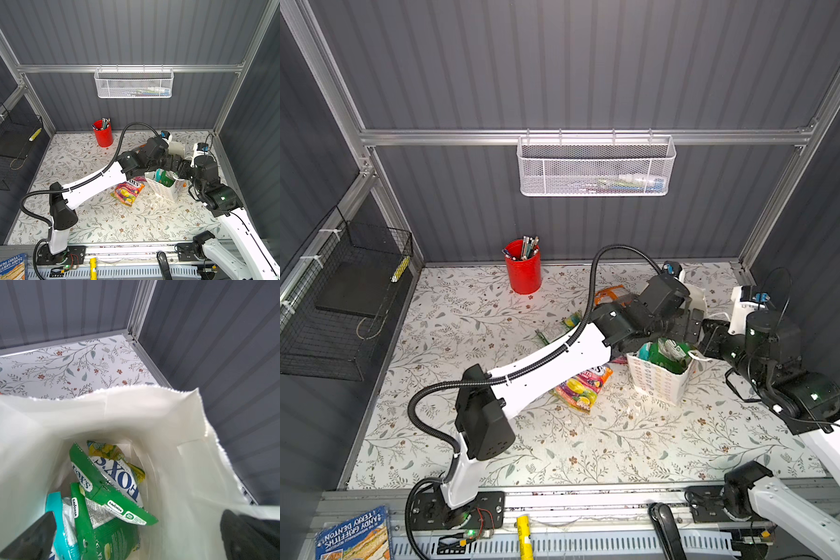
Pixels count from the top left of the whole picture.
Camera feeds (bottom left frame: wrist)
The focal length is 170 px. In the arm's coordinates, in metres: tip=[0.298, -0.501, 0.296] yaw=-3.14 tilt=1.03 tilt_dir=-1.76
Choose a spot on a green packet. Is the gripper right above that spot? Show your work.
Green packet: pixel (108, 533)
Where the gripper would land: (99, 528)
Error right in the picture ~ 0.014 m
Error up in the picture ~ -0.006 m
Picture right, in the arm's axes = (cos(yaw), sin(yaw)) = (cos(-3.14), sin(-3.14)) = (-1.000, -0.002)
Picture up, in the arm's axes = (-sin(yaw), cos(yaw)) = (0.002, -1.000)
Move = error right * picture right + error up * picture up = 0.014 * (-1.000, -0.002) + (-0.006) * (0.002, -1.000) = (-0.014, 0.006) m
Target = tip + move = (0.298, -0.501) + (-0.014, 0.006) = (0.284, -0.495) m
Distance to move = sqrt((-0.014)**2 + 0.006**2) = 0.015 m
Lined up (within 0.02 m)? 0.015 < 0.02, so yes
